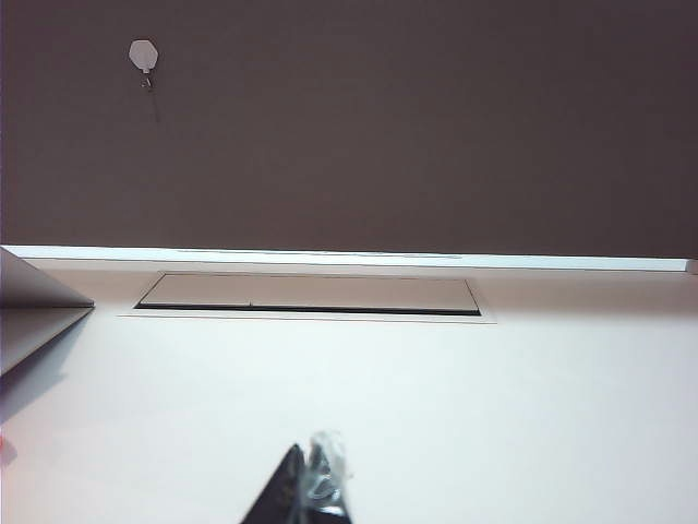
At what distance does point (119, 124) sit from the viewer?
57.6 cm

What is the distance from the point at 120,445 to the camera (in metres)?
0.34

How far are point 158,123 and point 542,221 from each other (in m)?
0.48

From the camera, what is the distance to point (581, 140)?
58.1cm

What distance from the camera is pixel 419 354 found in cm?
46.0

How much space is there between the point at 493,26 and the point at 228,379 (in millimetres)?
448

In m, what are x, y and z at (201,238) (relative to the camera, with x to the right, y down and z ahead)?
(-0.196, -0.028, 0.631)

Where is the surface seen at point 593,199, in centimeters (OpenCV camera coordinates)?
(29.2, -7.5, 61.0)

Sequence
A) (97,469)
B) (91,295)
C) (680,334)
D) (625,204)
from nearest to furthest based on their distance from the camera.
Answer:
(97,469) → (680,334) → (91,295) → (625,204)

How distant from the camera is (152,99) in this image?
1.853 feet

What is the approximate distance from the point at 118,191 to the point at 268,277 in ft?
0.69

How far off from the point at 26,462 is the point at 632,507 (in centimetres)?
38.9

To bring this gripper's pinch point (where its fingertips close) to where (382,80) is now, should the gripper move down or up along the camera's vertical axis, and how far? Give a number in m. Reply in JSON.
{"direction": "up", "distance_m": 0.238}

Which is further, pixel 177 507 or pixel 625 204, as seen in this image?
pixel 625 204

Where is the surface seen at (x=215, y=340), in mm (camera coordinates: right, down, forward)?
(-135, 77, 477)

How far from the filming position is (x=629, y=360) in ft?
1.50

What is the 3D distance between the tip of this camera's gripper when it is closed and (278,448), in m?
0.27

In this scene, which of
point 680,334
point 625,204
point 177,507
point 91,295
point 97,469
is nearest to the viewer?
point 177,507

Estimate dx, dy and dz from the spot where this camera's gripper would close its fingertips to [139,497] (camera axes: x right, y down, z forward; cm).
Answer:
(-12.3, 10.7, 20.9)

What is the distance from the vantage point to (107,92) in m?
0.56

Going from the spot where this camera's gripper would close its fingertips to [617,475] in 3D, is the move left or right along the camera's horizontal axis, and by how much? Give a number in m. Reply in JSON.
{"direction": "right", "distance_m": 0.183}

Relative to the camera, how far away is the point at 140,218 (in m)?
0.62

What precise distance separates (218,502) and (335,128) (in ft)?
1.35

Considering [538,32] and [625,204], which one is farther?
[625,204]

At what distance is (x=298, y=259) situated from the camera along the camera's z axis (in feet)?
2.12

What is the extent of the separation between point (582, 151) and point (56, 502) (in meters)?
0.60

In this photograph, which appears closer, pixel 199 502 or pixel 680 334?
pixel 199 502
